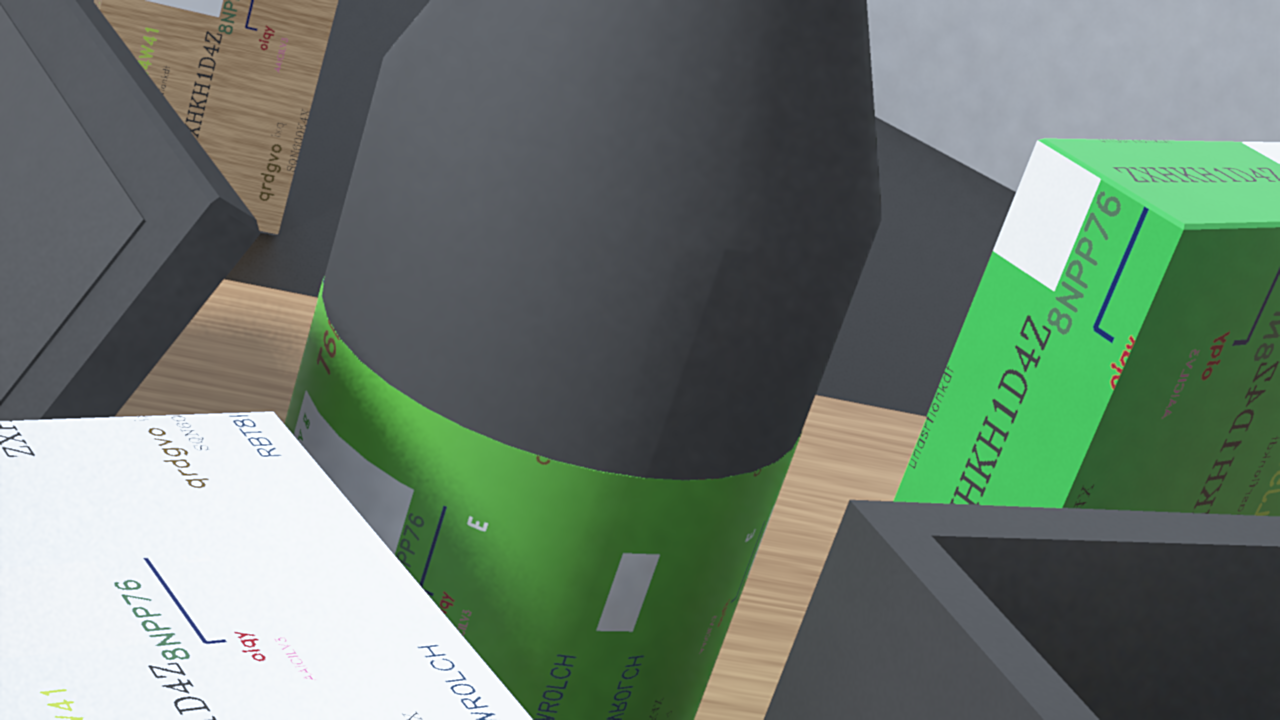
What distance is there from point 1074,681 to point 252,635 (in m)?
0.12

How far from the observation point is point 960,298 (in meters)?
3.26

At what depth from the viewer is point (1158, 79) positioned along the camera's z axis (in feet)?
11.86

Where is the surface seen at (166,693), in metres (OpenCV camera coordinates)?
(-0.045, 0.032, 0.216)

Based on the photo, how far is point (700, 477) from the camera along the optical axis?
1.051ft

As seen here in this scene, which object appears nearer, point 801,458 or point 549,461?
point 549,461

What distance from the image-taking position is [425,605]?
24.3cm

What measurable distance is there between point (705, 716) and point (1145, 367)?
16.8 cm

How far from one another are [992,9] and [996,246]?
3.42 m

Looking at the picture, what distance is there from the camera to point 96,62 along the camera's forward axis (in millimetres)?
301

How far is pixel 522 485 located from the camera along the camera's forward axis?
1.031 ft

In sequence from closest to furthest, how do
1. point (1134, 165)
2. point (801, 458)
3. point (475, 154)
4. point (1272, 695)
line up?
point (475, 154) → point (1272, 695) → point (1134, 165) → point (801, 458)

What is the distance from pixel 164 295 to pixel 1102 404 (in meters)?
0.21

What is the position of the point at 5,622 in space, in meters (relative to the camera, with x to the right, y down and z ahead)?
(-0.061, 0.025, 0.218)

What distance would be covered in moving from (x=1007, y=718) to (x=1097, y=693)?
60mm

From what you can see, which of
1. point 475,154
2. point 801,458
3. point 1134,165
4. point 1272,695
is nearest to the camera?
point 475,154

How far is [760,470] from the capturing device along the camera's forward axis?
0.33 m

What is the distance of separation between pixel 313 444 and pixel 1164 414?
186mm

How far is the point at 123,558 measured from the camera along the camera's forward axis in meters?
0.23

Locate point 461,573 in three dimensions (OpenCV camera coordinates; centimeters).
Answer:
(-2.5, 3.0, 32.1)

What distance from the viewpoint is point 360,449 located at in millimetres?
323
